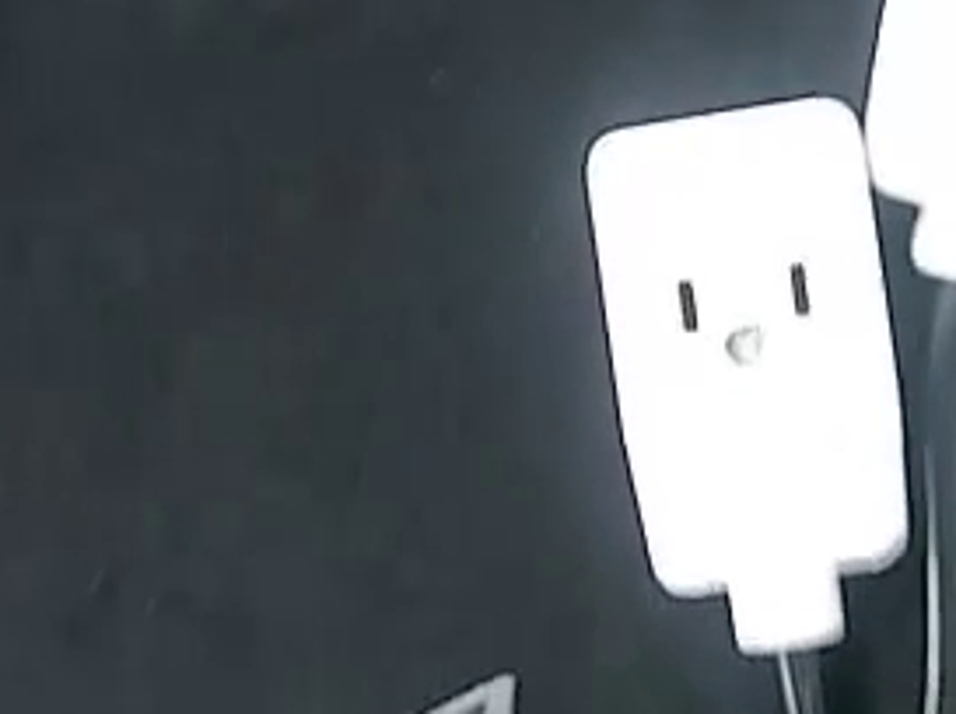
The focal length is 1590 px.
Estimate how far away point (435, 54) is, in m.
0.191
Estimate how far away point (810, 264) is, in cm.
16.8
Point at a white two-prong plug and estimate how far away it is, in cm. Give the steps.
Position in the image: (737, 246)
Endpoints: (718, 115), (794, 649)
Span in the image = √((794 − 718)² + (649 − 115)²) = 539 px
Real span ≈ 5.8 cm
Depth = focal length × real span ÷ span in the image = 1590 × 5.8 ÷ 539 = 17.1 cm
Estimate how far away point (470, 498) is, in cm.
19.1
